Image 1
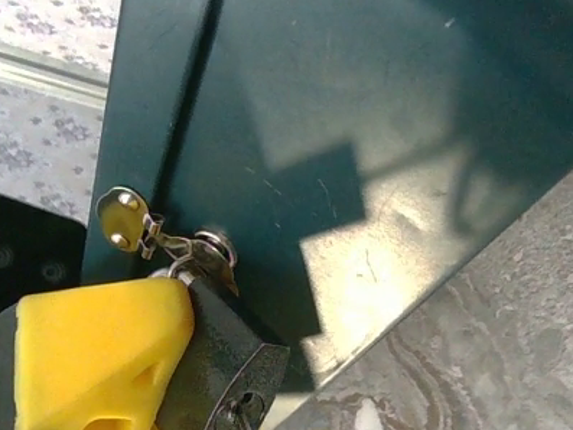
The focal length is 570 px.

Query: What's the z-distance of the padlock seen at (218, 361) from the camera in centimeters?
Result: It's roughly 10.5 cm from the lens.
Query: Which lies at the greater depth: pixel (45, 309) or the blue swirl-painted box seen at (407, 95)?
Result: Probably pixel (45, 309).
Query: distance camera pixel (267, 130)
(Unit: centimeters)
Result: Maybe 10.2 cm.
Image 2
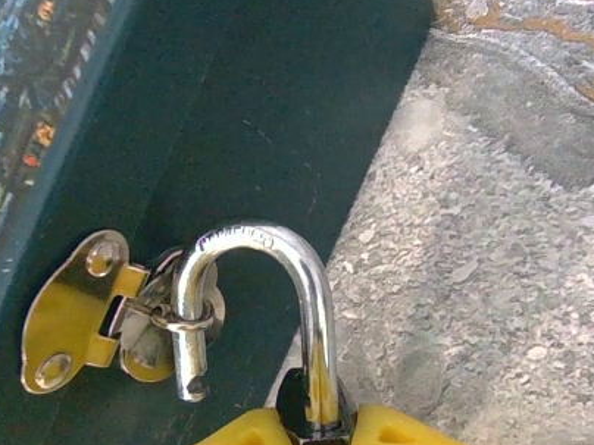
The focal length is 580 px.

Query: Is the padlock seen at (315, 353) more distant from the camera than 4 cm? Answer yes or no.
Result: yes
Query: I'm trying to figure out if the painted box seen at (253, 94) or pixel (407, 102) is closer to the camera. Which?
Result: The painted box seen at (253, 94), it seems.
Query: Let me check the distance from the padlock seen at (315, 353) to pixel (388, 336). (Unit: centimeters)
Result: Around 4.3 cm.
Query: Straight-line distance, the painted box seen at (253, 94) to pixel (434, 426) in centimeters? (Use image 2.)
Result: roughly 7.2 cm
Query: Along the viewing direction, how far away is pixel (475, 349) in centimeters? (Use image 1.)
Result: The depth is 20.0 cm.
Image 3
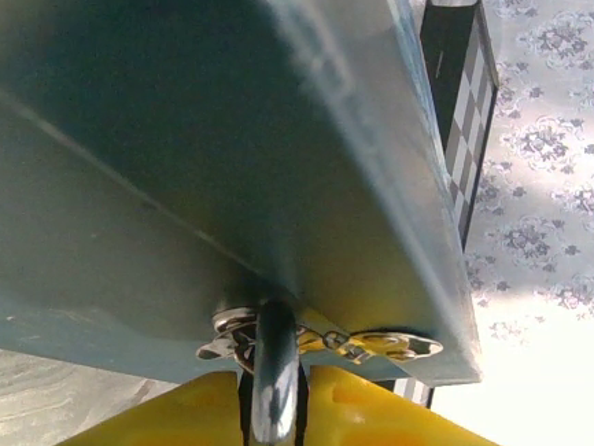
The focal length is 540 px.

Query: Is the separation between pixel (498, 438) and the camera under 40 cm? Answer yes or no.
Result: no
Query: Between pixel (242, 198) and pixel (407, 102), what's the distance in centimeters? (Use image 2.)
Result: Roughly 5.4 cm in a straight line.
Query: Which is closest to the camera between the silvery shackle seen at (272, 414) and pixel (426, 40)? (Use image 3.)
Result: Looks like the silvery shackle seen at (272, 414).
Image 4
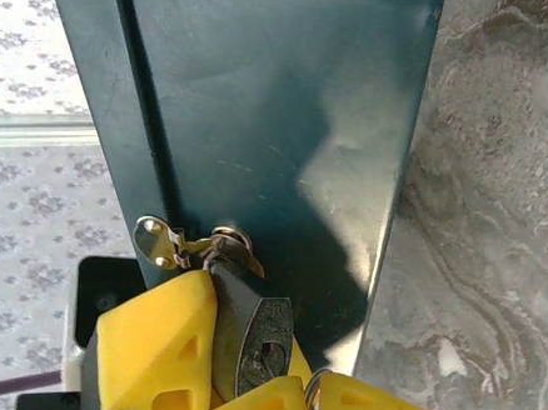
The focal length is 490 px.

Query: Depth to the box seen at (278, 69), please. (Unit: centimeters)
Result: The camera is 9.6 cm from the box seen at (278, 69).
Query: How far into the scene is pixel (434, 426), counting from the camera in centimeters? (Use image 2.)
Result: That's 11.1 cm.
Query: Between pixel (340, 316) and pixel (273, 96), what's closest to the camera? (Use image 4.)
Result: It's pixel (273, 96).
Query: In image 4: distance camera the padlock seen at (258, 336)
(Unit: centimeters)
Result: About 11.0 cm from the camera.
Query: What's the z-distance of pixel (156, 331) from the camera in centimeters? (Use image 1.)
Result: That's 10.6 cm.
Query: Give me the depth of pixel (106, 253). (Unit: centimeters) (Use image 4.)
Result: Pixel (106, 253) sits about 76.5 cm away.
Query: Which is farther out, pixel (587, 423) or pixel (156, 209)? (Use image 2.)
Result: The more distant is pixel (587, 423).
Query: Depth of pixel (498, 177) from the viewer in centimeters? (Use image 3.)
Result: Close to 62.8 cm.
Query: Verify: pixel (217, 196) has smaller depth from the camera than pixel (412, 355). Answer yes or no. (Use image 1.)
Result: yes
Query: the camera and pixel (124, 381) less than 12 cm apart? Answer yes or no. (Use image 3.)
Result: no
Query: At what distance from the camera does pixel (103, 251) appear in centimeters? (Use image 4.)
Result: Maybe 76.5 cm.
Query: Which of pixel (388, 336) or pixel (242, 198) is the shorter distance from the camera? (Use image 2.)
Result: The nearer one is pixel (242, 198).
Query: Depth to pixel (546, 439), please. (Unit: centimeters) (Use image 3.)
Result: That's 63.2 cm.
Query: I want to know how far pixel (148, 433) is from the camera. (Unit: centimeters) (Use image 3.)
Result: It's 7.2 cm away.
